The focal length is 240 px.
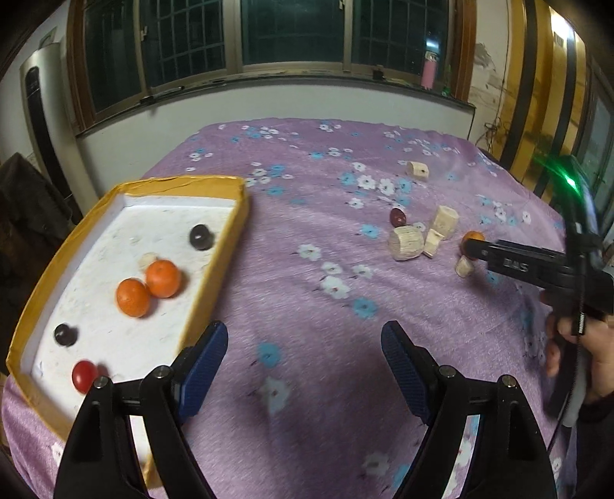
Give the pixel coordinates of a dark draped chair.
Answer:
(27,207)

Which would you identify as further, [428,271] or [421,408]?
[428,271]

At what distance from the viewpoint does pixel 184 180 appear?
0.266m

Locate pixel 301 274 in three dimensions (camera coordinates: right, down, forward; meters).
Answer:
(-0.003, 0.014, 0.212)

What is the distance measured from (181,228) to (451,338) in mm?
302

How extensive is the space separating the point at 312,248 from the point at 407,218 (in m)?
0.128

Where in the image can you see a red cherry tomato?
(83, 375)

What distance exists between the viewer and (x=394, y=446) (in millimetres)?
111

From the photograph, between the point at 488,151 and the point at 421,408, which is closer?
the point at 421,408

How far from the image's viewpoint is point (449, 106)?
3.007 feet

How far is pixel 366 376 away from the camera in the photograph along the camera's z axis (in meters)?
0.149

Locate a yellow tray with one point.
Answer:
(215, 276)

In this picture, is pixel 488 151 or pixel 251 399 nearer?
pixel 251 399

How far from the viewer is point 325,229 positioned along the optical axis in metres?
0.253

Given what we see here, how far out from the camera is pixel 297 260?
22.3 centimetres

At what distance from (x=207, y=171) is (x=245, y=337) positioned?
1.019 feet

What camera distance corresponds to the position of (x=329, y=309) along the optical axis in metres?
0.187

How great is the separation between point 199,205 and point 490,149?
1.591 m

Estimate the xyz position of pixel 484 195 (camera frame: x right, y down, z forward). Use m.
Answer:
(0.312, -0.112, 0.312)

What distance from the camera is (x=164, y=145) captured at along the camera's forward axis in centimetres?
116.1
